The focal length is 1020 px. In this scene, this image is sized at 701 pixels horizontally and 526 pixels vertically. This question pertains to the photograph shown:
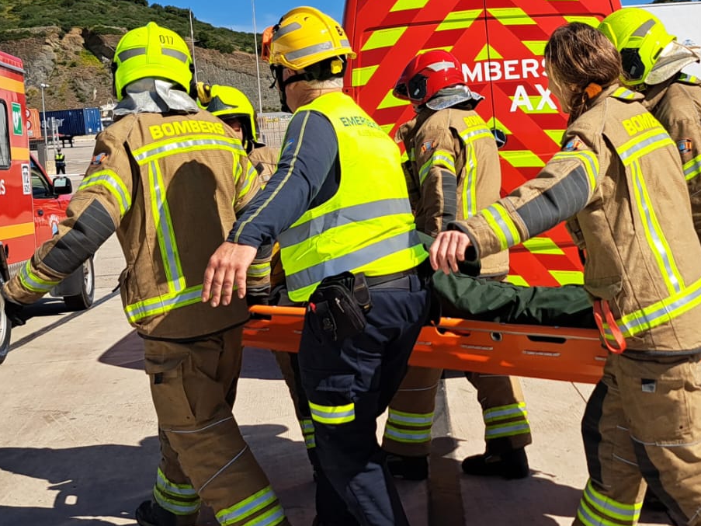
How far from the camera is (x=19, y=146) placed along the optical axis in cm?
904

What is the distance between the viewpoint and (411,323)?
11.4 ft

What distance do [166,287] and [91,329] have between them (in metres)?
6.24

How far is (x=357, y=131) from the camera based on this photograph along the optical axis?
136 inches

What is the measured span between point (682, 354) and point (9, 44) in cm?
7611

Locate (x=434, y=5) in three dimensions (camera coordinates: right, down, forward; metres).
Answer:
(0.50, -1.53, 5.97)

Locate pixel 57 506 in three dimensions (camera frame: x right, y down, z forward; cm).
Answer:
(-134, 112, 495)

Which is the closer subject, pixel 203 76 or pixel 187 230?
pixel 187 230

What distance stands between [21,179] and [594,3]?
5.34 m

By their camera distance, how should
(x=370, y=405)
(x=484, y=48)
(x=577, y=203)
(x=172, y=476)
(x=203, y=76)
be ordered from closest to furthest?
(x=577, y=203) < (x=370, y=405) < (x=172, y=476) < (x=484, y=48) < (x=203, y=76)

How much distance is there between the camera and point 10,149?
884cm

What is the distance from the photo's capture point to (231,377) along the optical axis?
3996 millimetres

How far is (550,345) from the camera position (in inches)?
143

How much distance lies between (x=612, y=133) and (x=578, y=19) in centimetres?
302

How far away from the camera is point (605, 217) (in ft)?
10.1

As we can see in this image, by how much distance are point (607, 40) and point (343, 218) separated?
1.06 metres

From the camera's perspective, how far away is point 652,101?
4119 mm

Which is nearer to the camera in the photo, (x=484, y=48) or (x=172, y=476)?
(x=172, y=476)

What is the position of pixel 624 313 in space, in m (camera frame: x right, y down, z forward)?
(0.85, 0.16, 3.08)

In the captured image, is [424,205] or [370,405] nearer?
[370,405]

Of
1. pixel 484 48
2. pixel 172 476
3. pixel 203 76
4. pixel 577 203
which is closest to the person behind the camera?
pixel 577 203

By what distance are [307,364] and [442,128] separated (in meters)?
1.82

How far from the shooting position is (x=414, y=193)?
4.96 m
